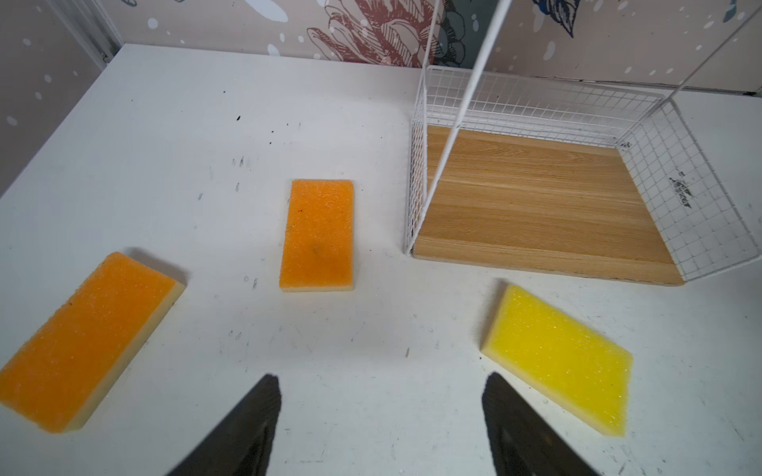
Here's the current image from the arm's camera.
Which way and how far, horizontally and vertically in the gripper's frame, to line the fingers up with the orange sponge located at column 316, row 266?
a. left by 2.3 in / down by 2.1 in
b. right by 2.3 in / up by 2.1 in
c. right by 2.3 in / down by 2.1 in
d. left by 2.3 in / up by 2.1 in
a. left by 2.3 in / down by 2.1 in
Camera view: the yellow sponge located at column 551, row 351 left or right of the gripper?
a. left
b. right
b. right
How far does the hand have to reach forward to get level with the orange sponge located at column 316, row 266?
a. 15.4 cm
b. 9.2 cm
a. 15.4 cm
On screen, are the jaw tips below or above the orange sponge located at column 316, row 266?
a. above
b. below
b. below
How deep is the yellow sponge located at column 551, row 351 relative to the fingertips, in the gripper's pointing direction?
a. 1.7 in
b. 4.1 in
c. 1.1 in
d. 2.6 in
b. 4.1 in
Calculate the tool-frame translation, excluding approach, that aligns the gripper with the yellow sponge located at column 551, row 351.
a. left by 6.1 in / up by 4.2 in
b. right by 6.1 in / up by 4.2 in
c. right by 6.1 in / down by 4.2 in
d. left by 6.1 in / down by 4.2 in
c. right by 6.1 in / down by 4.2 in
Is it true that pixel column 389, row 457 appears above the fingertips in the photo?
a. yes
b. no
b. no
